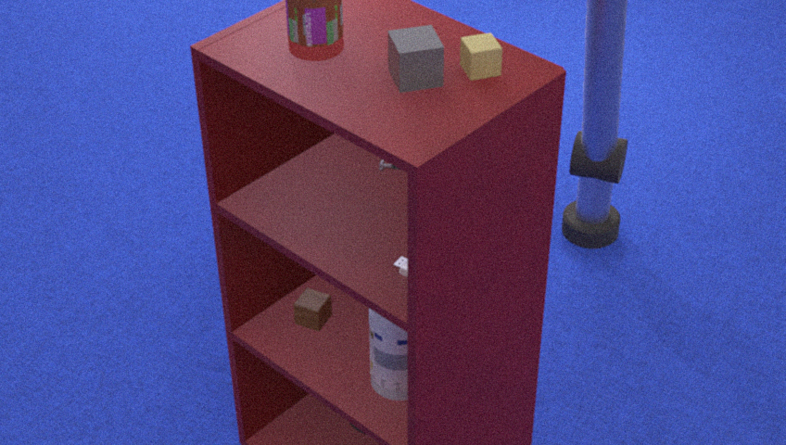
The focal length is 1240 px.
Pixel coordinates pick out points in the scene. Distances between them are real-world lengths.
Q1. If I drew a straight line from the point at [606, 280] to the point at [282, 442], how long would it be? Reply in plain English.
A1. Just about 0.53 meters.

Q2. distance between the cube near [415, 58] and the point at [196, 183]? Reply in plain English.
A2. 0.90 meters

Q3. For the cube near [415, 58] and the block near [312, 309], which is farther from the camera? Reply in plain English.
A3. The block is the farther one.

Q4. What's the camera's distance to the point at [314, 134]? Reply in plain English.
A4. 1.34 meters from the camera.

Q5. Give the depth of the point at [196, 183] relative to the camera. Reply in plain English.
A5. Somewhere near 1.92 meters.

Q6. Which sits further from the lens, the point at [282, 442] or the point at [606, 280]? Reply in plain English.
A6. The point at [606, 280] is more distant.

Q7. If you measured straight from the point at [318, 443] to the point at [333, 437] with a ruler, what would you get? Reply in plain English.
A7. They're about 0.02 meters apart.

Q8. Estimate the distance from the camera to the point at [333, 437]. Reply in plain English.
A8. 1.50 meters, roughly.

